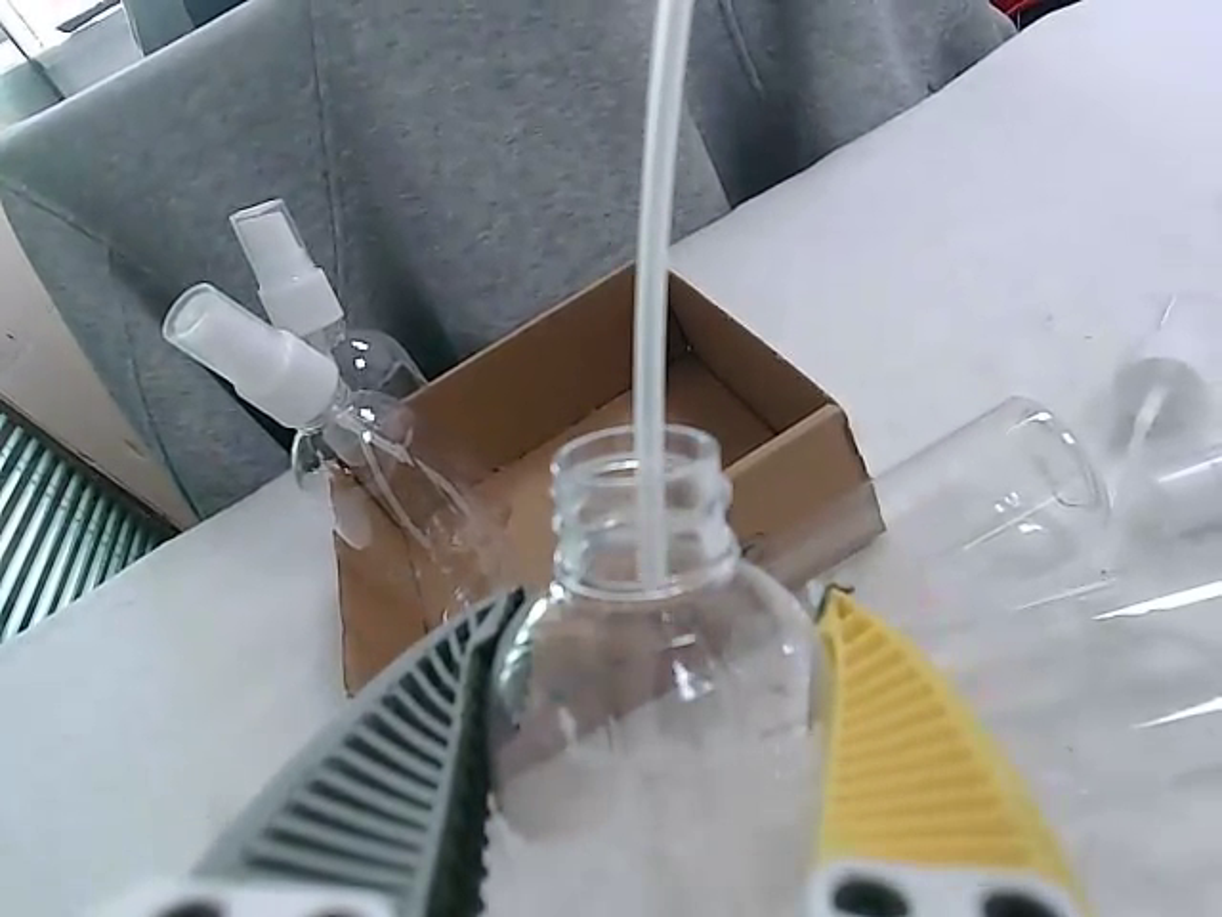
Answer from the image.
### A vertical line starts at the photo's centre and slides sideways. To cross the white cap at pixel (273, 367) before reaching a side edge, which way should it slide, right or left?
left

### To tow the bottle at pixel (358, 434) further from the centre of the photo, which side of it should the rope be tied to, right or left?
left

